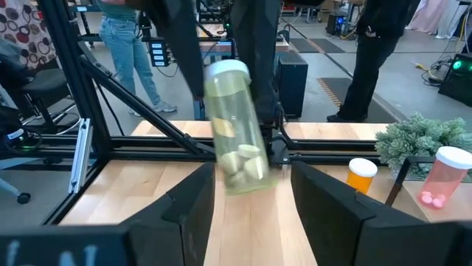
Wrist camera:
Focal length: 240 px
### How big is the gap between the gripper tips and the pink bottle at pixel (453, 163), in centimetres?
21.3cm

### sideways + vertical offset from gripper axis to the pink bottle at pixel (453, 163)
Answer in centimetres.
18.5cm to the right, 4.7cm down

